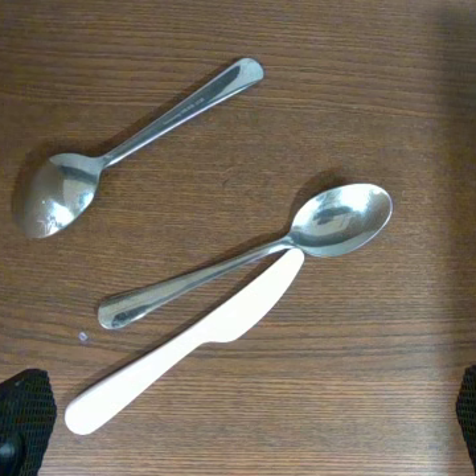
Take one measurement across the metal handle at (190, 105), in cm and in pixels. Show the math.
Actual span ≈ 12.1 cm
Opposite edges: (100, 159), (258, 65)
Apparent span = √((258 - 100)² + (159 - 65)²) = 184 px
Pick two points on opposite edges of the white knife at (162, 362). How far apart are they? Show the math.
Actual span ≈ 17.0 cm
Opposite edges: (68, 428), (299, 269)
Apparent span = √((299 - 68)² + (428 - 269)²) = 280 px
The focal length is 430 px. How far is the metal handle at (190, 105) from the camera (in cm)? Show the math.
Depth = focal length × actual span / apparent span = 430 × 12.1 / 184 = 28.3 cm
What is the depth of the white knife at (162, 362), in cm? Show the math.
Depth = focal length × actual span / apparent span = 430 × 17.0 / 280 = 26.1 cm
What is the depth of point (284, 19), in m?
0.296
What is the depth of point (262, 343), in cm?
27.0
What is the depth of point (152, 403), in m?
0.262
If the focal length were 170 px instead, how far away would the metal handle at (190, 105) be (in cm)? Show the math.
Depth = focal length × actual span / apparent span = 170 × 12.1 / 184 = 11.2 cm
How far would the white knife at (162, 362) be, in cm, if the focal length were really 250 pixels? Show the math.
Depth = focal length × actual span / apparent span = 250 × 17.0 / 280 = 15.2 cm
